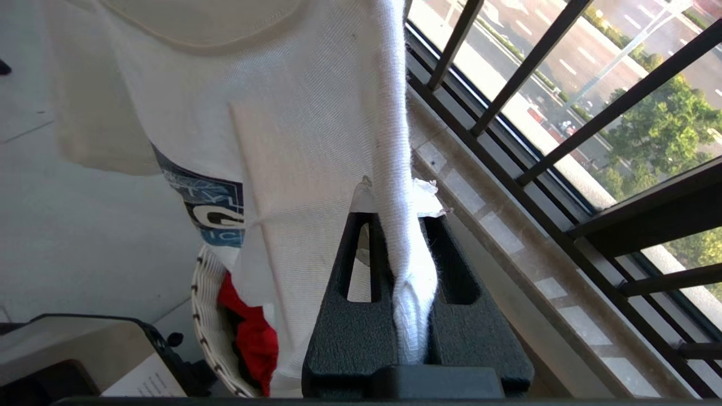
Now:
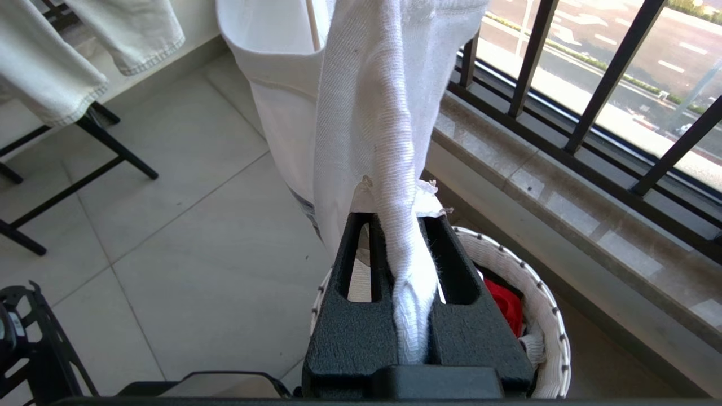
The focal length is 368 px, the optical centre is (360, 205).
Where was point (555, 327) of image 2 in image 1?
hidden
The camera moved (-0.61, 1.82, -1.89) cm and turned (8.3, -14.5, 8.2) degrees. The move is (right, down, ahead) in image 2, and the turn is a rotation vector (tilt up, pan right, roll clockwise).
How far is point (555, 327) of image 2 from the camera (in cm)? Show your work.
Match in image 1: hidden, so can't triangulate
Depth ≈ 54.4 cm
